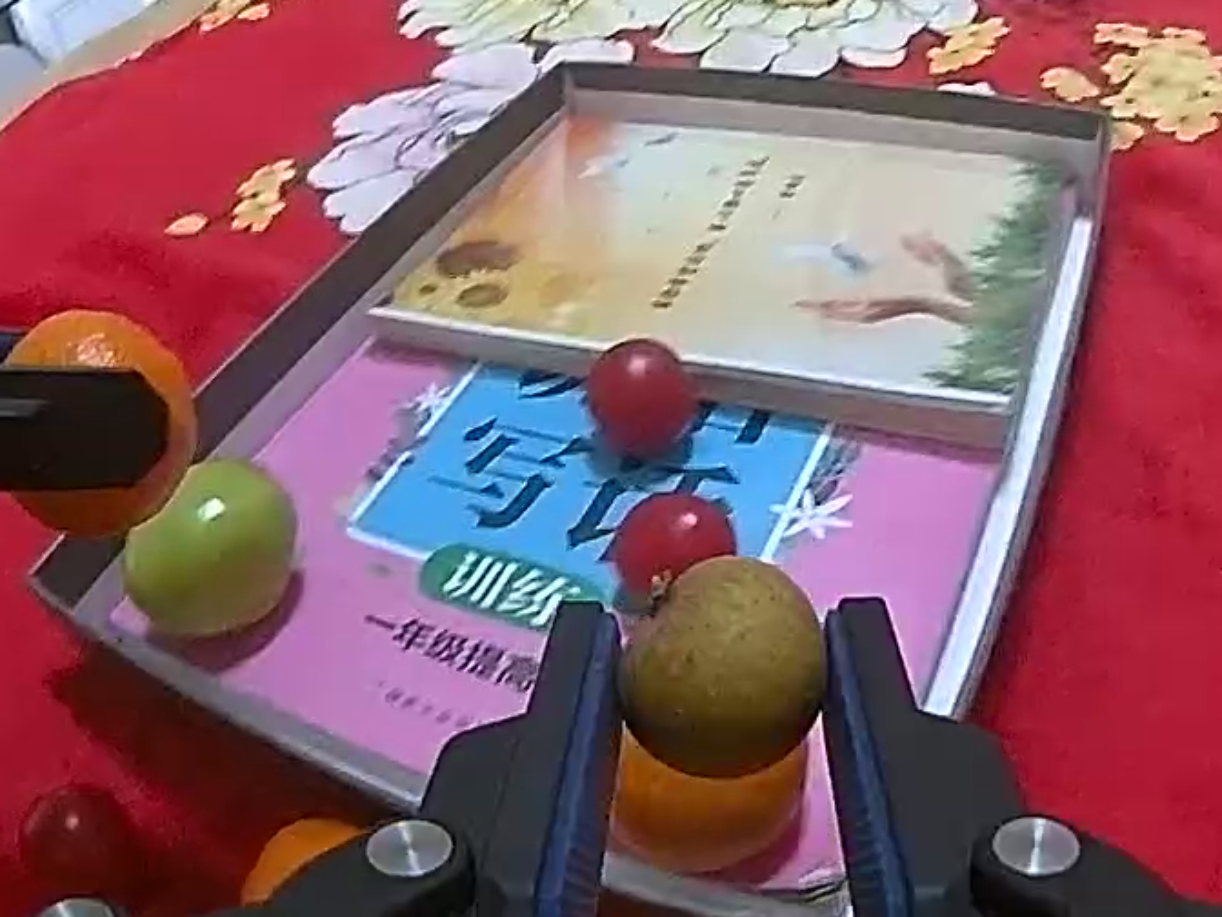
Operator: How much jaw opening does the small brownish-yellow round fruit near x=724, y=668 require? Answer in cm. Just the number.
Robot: 1.9
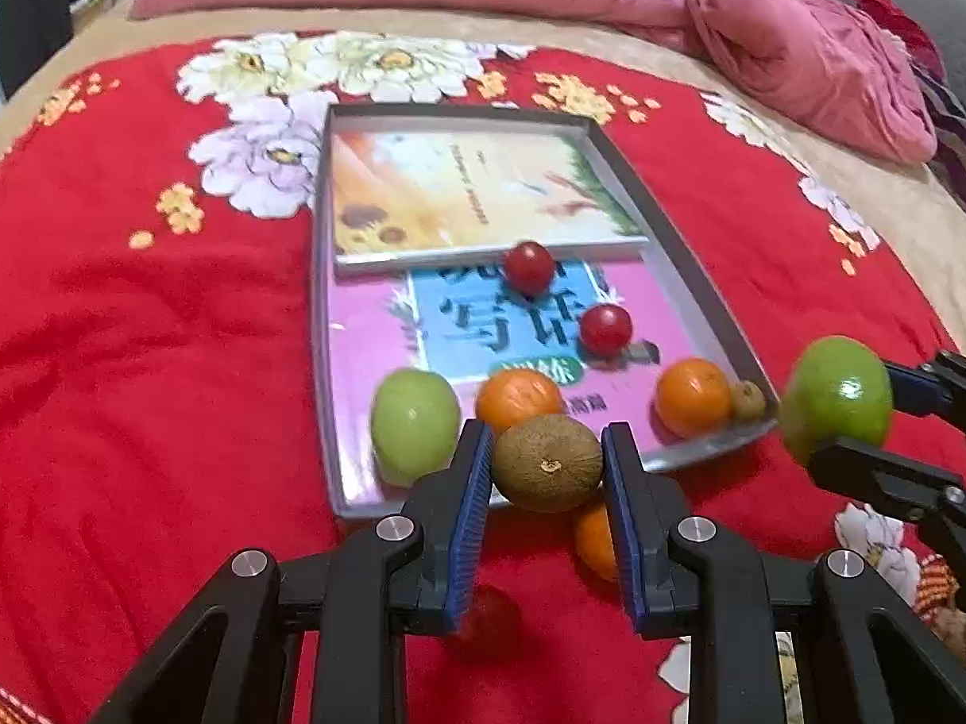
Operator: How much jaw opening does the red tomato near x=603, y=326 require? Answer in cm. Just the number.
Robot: 2.9
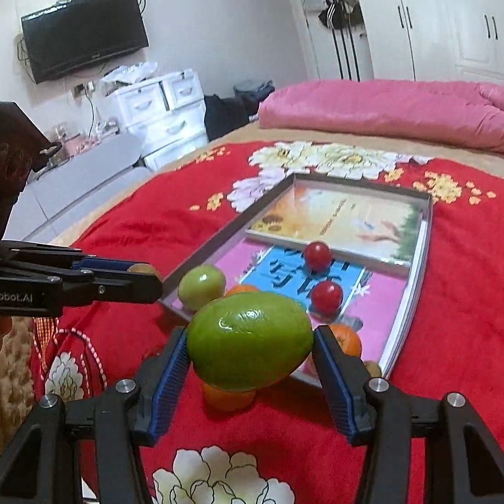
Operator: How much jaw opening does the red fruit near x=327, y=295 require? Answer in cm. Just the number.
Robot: 3.0
